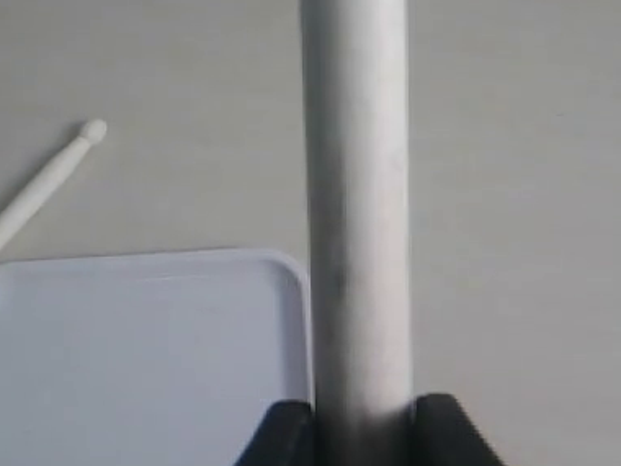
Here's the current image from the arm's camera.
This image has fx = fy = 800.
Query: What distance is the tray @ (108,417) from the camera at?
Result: Maybe 17.2 inches.
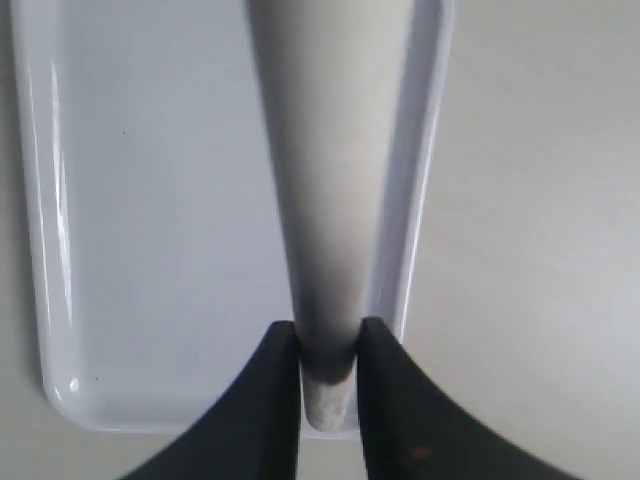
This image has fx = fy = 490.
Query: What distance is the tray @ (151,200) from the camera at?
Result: Maybe 10.1 inches.
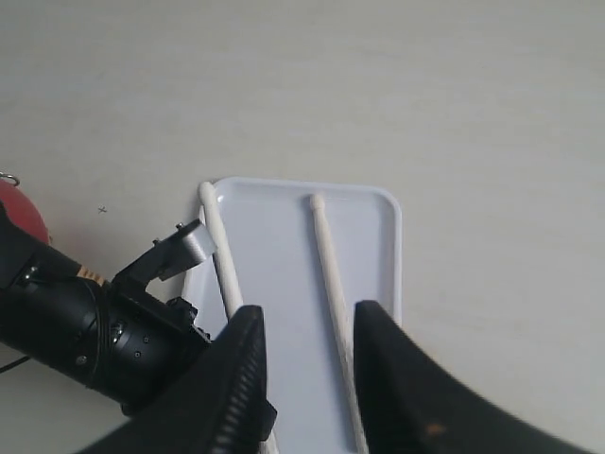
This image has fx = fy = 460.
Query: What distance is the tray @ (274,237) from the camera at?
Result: Maybe 18.1 inches.
